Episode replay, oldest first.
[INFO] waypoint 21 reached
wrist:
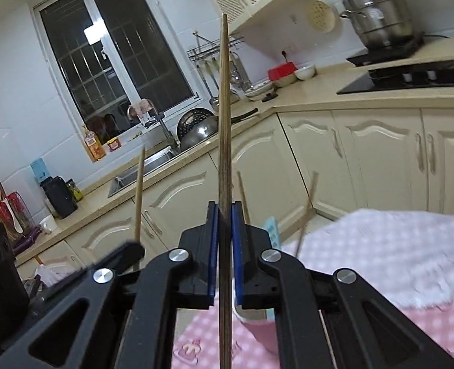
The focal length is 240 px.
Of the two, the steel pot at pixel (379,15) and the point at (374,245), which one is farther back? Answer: The steel pot at pixel (379,15)
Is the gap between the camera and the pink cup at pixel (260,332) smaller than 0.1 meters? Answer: No
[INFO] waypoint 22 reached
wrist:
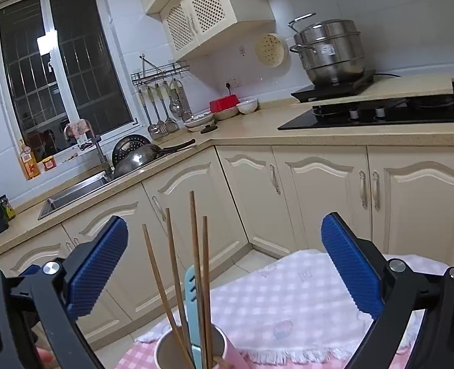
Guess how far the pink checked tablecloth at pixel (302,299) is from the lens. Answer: Around 0.34 meters
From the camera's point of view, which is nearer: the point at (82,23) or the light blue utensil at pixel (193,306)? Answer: The light blue utensil at pixel (193,306)
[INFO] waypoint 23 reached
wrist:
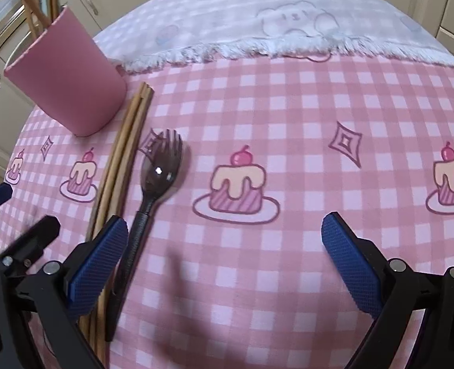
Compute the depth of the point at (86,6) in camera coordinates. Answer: Around 0.72 meters
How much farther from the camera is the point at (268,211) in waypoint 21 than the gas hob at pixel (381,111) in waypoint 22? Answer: 0.76 meters
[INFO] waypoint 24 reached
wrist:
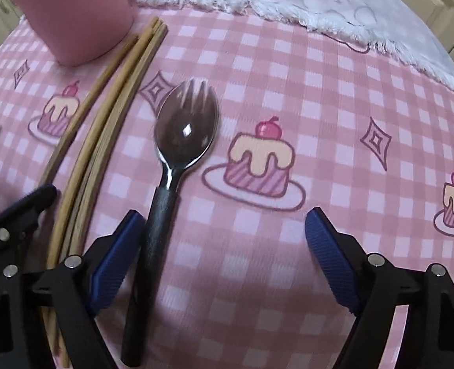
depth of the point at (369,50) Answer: Around 0.15 meters
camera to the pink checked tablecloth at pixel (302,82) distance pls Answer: Around 0.14 meters
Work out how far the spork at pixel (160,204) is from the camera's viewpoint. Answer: Around 0.12 meters
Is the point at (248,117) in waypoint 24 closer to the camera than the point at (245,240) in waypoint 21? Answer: No
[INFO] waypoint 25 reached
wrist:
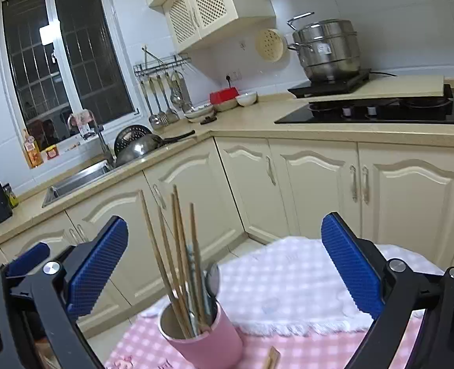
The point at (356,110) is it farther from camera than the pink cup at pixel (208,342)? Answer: Yes
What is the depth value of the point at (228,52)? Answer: Around 1.67 meters
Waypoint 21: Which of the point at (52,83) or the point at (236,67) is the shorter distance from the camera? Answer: The point at (52,83)
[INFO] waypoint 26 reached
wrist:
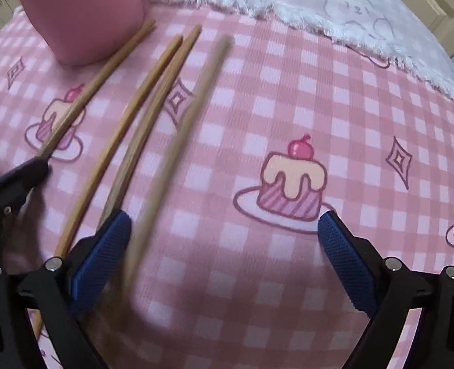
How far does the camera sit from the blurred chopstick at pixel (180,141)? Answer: Around 0.13 meters
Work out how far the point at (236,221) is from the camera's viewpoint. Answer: Around 0.12 meters
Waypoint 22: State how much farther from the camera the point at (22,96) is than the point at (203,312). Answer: Around 0.89 meters
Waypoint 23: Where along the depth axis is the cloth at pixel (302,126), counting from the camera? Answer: Around 0.16 meters
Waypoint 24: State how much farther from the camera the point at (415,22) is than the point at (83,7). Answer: Around 0.05 meters
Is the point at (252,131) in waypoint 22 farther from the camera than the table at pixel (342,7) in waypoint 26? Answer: Yes
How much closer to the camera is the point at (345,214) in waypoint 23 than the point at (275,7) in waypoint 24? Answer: 0.02 meters
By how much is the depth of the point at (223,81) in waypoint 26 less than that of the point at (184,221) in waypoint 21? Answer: 1.07 meters
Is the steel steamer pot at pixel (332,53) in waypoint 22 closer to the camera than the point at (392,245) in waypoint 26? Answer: No
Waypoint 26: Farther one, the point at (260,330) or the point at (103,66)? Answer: The point at (103,66)
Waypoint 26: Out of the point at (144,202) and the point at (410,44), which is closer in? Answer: The point at (144,202)
